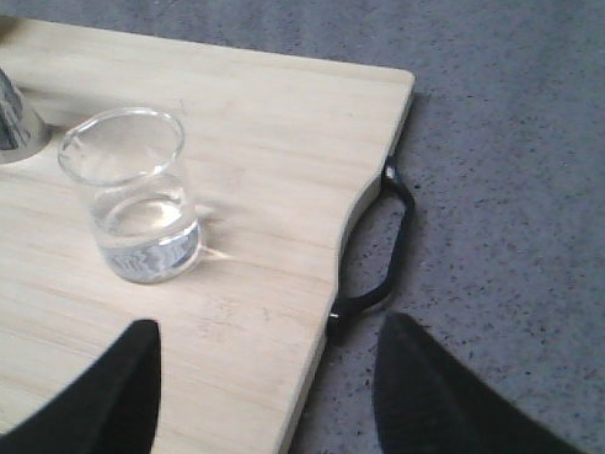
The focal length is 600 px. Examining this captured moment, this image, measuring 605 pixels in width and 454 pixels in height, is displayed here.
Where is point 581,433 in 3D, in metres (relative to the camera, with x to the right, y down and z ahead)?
(0.100, 0.074, 0.227)

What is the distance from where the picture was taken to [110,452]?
0.081 meters

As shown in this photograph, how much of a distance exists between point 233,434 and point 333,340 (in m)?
0.065

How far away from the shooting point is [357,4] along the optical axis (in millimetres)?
478

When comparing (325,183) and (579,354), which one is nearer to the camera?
(579,354)

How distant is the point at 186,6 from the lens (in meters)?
0.486

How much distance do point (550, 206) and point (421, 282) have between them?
0.085 meters

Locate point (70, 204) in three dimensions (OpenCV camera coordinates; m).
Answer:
(-0.116, -0.011, 0.296)

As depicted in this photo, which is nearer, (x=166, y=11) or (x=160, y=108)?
(x=160, y=108)

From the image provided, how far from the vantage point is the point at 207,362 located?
22.9 centimetres

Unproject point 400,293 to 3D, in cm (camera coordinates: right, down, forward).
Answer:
(4.3, 2.9, 27.3)

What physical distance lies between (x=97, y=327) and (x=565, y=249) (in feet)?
0.696

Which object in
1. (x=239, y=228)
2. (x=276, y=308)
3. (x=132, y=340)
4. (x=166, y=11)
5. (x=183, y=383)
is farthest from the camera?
(x=166, y=11)

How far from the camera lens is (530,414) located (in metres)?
0.232

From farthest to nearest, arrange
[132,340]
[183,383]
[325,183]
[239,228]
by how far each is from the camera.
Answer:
1. [325,183]
2. [239,228]
3. [183,383]
4. [132,340]

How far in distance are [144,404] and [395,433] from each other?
43 millimetres

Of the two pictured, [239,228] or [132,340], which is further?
[239,228]

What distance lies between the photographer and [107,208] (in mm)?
229

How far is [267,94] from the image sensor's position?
0.360 meters

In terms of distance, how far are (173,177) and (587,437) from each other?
0.584ft

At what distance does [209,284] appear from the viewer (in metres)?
0.257

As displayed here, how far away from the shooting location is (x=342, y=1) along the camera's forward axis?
48.1 centimetres

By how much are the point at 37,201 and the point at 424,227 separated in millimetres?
194
